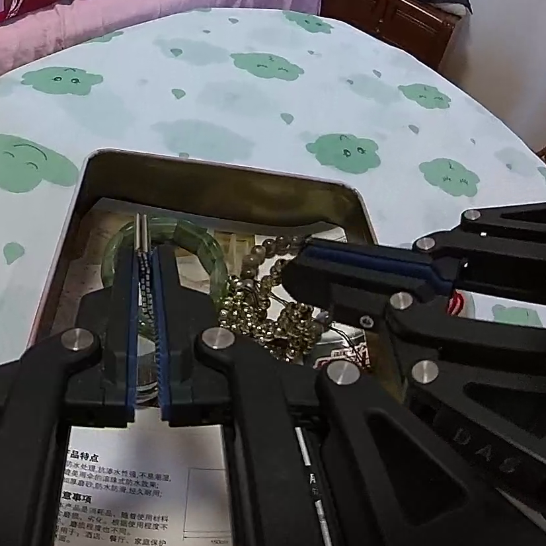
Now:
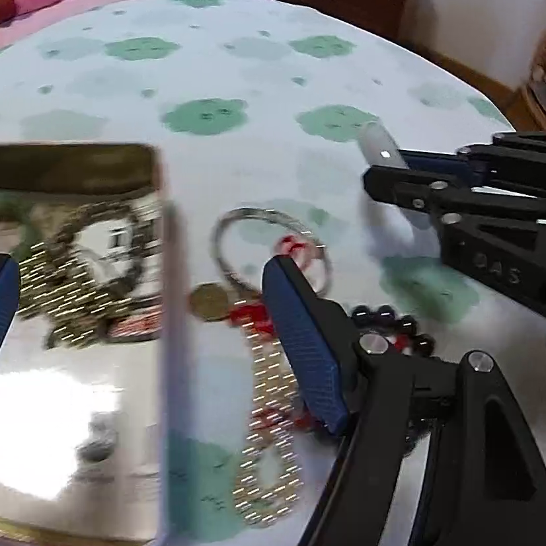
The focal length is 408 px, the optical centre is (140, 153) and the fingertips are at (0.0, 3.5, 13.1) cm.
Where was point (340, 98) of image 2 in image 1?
[448, 152]
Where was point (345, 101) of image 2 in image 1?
[451, 156]
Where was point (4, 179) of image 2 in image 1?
[156, 194]
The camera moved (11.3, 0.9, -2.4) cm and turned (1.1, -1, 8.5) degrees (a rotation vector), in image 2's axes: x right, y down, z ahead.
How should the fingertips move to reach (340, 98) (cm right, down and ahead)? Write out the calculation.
Same point in image 1: (448, 152)
Lens distortion: too large to triangulate
Depth ≈ 31.2 cm
Right of the camera ≈ 16.9 cm
Down from the camera ≈ -4.6 cm
Offset = (right, down, depth) - fingertips = (16.9, -4.6, 31.2) - (0.0, 3.5, 13.1) = (16.9, -8.1, 18.1) cm
Between the fingers? no
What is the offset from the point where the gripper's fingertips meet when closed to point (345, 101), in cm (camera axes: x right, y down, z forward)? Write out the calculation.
Same point in image 1: (451, 156)
Lens distortion: too large to triangulate
Depth ≈ 30.8 cm
Right of the camera ≈ 17.1 cm
Down from the camera ≈ -4.3 cm
Offset = (right, down, depth) - fingertips = (17.1, -4.3, 30.8) - (0.0, 3.5, 13.1) = (17.1, -7.8, 17.7) cm
Between the fingers? no
